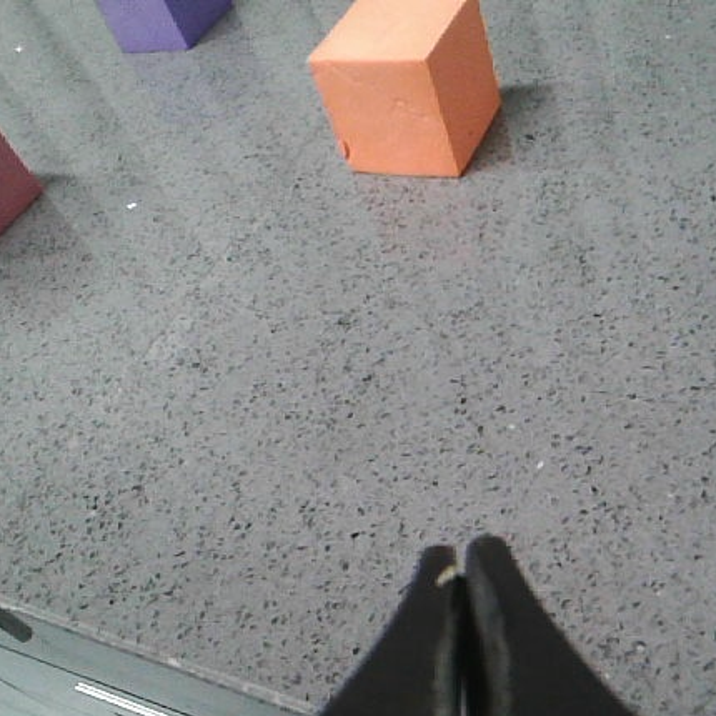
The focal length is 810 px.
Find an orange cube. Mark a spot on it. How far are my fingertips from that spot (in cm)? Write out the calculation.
Where the fingertips would meet: pixel (477, 603), depth ≈ 11.7 cm
Orange cube: pixel (405, 75), depth ≈ 34.1 cm
Forward = object depth - fingertip depth = 34.1 - 11.7 = 22.4 cm
Right of the fingertips ≈ -2.9 cm
Down from the fingertips ≈ -15.9 cm
Total distance = √(forward² + right² + down²) = √(22.4² + (-2.9)² + (-15.9)²) = 27.6 cm
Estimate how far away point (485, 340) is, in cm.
29.8
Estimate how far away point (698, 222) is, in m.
0.31
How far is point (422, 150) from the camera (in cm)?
36.8
